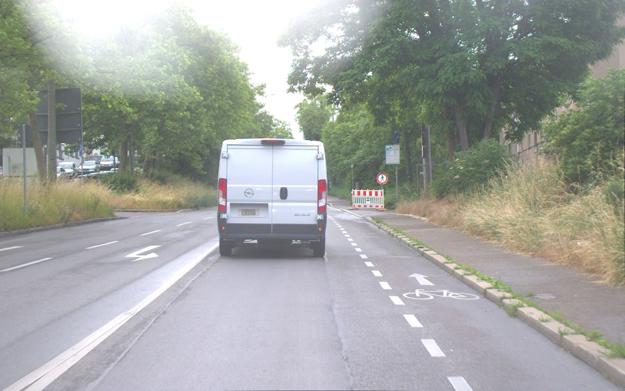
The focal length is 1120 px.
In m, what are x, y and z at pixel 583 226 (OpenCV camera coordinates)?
(4.70, 0.60, 19.18)

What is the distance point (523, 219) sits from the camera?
22050 mm

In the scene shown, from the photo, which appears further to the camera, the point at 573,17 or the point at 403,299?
the point at 573,17

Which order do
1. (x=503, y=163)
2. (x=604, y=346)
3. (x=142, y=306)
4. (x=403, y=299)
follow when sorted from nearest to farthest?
(x=604, y=346) → (x=142, y=306) → (x=403, y=299) → (x=503, y=163)

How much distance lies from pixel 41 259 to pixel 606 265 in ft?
33.2

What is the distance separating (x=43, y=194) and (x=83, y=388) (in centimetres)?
2877

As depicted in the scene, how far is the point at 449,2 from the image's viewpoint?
38070 millimetres

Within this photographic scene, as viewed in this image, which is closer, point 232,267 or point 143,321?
point 143,321

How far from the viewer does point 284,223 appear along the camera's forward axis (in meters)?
19.9

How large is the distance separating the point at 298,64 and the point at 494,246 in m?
20.1

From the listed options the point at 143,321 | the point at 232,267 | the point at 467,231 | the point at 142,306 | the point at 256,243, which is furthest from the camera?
the point at 467,231

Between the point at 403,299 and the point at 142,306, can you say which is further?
the point at 403,299

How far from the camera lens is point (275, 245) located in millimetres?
20840

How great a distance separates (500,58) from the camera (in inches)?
1438

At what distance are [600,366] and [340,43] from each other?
33.0 m

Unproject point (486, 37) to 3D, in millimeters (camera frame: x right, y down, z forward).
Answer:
(5712, -4954, 36114)

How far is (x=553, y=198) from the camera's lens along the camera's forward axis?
80.6 feet

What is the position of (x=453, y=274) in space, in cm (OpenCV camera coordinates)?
(226, 130, 1764)

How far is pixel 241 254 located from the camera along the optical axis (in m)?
21.2

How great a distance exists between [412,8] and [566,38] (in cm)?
511

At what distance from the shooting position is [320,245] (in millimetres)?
20833

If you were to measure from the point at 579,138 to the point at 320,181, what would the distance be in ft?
24.4

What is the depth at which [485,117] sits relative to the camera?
38815 millimetres
